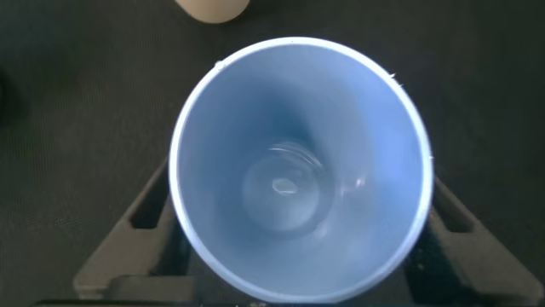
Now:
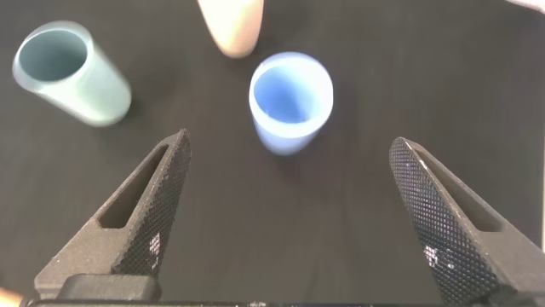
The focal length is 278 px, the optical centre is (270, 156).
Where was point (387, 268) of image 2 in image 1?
out of view
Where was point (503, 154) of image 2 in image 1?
out of view
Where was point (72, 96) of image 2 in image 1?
out of view
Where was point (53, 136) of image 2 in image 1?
out of view
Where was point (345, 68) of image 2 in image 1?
[424, 67]
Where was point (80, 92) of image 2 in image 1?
out of view
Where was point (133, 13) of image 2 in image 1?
out of view
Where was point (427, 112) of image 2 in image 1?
out of view
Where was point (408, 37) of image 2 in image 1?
out of view
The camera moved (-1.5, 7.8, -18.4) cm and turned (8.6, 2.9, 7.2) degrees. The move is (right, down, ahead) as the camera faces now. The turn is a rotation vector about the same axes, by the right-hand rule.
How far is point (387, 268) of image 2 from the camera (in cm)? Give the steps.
In image 1: out of view, so can't triangulate
Estimated depth ≈ 31.6 cm
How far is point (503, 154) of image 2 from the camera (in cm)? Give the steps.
In image 1: out of view, so can't triangulate
Estimated depth ≈ 35.4 cm
